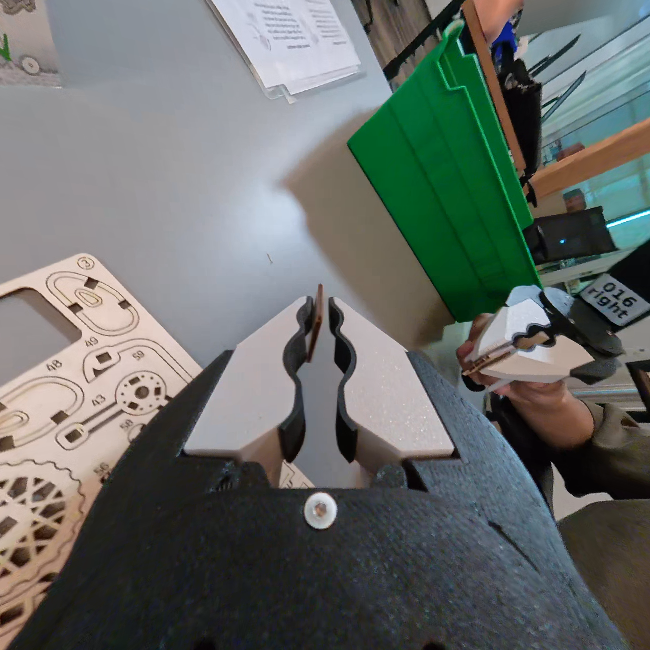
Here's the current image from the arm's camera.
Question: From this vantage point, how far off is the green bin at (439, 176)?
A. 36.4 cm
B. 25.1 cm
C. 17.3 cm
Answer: B.

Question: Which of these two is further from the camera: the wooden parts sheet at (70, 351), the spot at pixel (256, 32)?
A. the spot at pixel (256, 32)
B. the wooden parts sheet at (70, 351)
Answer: A.

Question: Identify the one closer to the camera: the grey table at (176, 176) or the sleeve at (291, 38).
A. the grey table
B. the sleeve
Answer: A.

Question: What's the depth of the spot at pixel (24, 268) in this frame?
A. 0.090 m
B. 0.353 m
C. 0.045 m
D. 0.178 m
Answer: A.

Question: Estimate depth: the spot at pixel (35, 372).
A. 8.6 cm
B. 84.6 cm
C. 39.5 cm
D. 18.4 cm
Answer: A.

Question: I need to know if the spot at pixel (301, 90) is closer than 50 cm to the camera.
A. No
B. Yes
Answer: B.

